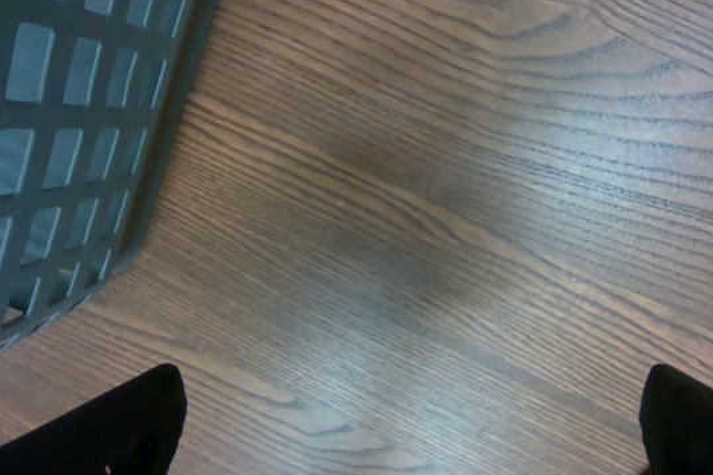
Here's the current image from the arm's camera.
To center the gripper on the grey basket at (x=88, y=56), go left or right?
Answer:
left
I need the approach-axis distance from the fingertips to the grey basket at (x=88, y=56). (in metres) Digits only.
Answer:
0.107
